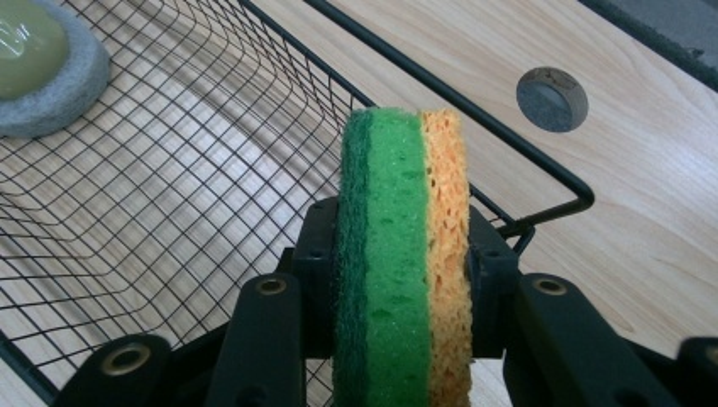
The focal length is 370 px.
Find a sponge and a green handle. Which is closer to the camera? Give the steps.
Sponge: at (402, 351), depth ≈ 6.8 cm
Green handle: at (33, 39), depth ≈ 19.0 cm
Compare the depths: 6.8 < 19.0
Answer: sponge
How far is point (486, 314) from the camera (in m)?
0.076
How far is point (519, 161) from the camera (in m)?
0.230
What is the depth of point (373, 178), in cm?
7.6
